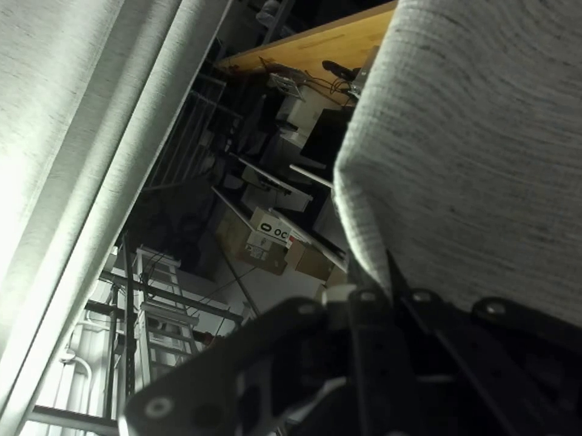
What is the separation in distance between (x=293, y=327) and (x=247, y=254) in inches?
120.72

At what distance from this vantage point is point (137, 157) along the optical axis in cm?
110.3

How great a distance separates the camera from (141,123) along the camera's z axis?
3.548 feet

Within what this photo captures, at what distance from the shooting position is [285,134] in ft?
10.408

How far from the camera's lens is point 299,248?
2281mm

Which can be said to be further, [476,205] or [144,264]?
[144,264]

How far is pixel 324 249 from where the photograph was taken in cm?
219.4

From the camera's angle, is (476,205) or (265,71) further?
(265,71)

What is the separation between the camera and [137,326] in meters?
2.452

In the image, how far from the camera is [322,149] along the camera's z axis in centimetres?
287.9

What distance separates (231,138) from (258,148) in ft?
0.919

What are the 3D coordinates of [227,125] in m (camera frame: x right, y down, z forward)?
(-0.620, -0.909, 4.338)

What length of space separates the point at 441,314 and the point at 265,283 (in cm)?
334.8

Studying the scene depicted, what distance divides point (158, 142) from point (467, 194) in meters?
1.042

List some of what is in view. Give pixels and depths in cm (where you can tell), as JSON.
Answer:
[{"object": "curtain", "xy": [502, 151]}, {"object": "ladder", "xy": [170, 314], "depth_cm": 273.9}]

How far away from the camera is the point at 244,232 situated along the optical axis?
3.235 meters

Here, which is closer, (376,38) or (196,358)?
(196,358)

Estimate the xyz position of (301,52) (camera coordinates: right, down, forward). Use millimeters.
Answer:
(54, -904, 2427)
